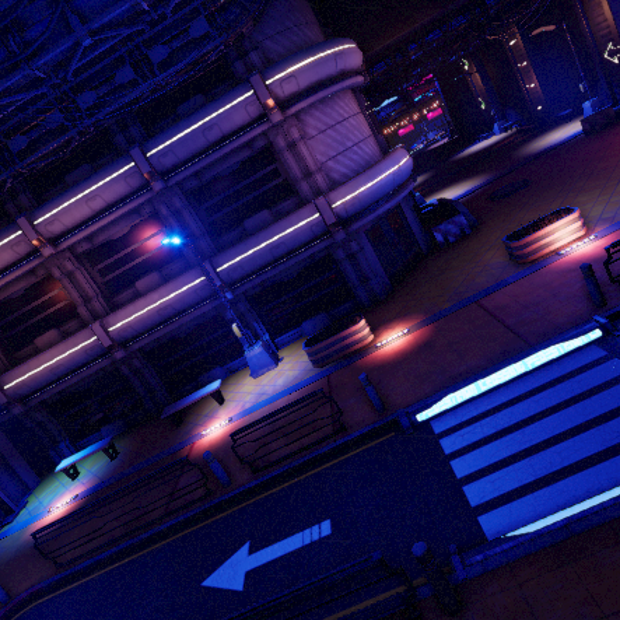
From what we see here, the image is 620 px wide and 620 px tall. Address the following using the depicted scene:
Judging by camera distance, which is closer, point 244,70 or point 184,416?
point 244,70

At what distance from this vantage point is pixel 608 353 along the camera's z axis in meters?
9.17

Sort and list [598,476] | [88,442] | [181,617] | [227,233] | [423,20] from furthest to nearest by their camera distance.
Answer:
1. [423,20]
2. [88,442]
3. [227,233]
4. [181,617]
5. [598,476]

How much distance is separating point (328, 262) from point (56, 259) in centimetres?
1057

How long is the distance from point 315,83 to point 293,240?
553 centimetres

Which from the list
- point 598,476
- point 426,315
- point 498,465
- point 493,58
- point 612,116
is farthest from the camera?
point 493,58

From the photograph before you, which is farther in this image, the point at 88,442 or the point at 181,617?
the point at 88,442

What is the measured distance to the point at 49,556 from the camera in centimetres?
1315

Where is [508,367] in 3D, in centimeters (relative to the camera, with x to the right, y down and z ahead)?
(439, 123, 1010)

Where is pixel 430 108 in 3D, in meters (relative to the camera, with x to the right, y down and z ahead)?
(18.84, -31.75, 68.62)

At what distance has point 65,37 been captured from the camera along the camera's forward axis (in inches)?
320

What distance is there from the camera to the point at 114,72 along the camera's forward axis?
40.9 ft

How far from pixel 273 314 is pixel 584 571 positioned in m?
13.8

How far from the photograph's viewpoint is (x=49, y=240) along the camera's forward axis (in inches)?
644

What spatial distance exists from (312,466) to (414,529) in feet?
11.3

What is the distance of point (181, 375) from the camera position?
19.2 metres

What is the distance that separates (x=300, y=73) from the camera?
14.7 metres

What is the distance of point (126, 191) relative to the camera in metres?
15.8

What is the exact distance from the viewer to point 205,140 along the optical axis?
15202 mm

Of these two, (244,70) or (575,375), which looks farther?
(244,70)

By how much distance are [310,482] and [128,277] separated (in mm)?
11662

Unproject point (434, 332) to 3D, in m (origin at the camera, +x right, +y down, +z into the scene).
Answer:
(3.62, 0.61, 13.18)

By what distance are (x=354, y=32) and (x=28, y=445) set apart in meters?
25.0
